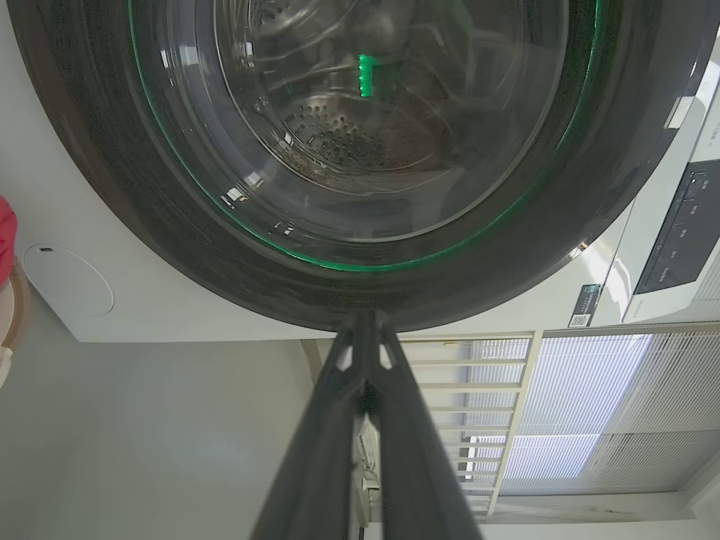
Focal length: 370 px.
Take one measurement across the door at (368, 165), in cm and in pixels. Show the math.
Physical span ≈ 46.8 cm
Endpoints: (76, 165), (656, 165)
Span in the image = 656 − 76 = 580 px
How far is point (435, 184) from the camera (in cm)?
35.2
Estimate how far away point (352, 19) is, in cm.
31.1
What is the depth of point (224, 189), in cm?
34.0
